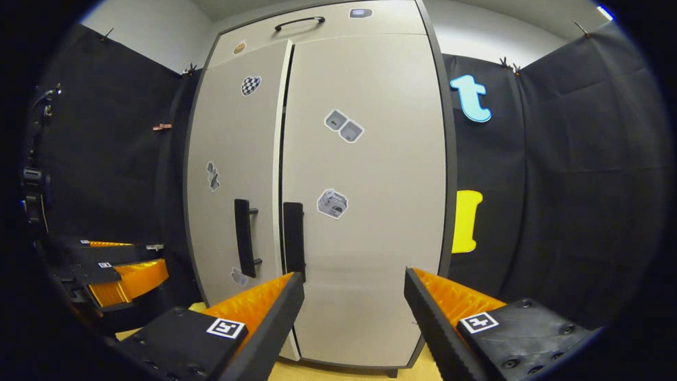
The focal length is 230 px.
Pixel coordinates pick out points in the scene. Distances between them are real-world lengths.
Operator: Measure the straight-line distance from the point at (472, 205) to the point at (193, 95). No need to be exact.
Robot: 154 centimeters.
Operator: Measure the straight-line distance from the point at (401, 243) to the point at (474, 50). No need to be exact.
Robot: 128 centimeters.
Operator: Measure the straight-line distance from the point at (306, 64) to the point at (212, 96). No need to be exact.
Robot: 22 centimeters.
